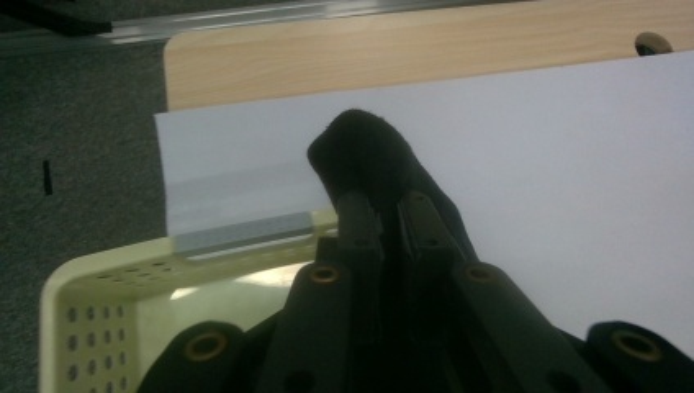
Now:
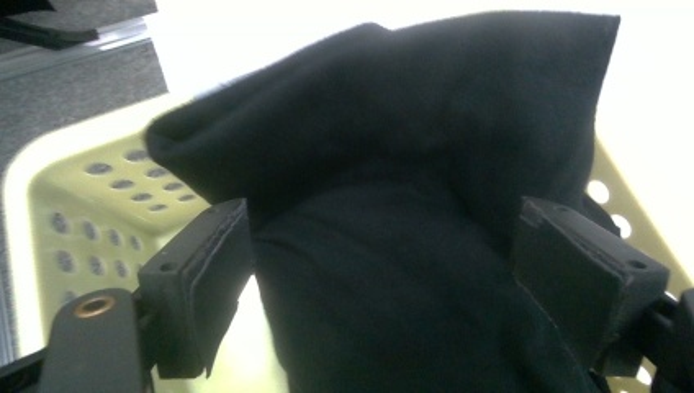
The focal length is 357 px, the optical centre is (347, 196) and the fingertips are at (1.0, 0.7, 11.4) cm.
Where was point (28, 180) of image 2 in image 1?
[56, 290]
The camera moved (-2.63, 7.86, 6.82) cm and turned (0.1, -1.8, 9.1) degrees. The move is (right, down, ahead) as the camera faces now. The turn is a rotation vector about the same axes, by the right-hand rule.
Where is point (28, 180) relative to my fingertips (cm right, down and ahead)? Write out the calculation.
In image 1: (56, 290)
Lens distortion: small
Without the rotation = (56, 290) rotated by (-0.1, 1.8, -9.1) degrees = (92, 331)
Disparity in y = 331 − 180 = 151 px
Pixels from centre = 331 − 196 = 135 px
Depth = (focal length × move down − pixels from centre × move ahead) / disparity = (357 × 7.86 − 135 × 6.82) / 151 = (2806.02 − 920.7) / 151 = 1885.32 / 151 = 12.5 cm
Right of the camera = (x − centre x) × depth / focal length = (28 − 347) × 12.5 / 357 = -11.2 cm
Down from the camera = (y − centre y) × depth / focal length = (180 − 196) × 12.5 / 357 = -0.6 cm
From the fingertips = (right, down, depth) − fingertips = (-11.2, -0.6, 12.5) − (1.0, 0.7, 11.4) = (-12.2, -1.3, 1.1) cm
Between the fingers? no
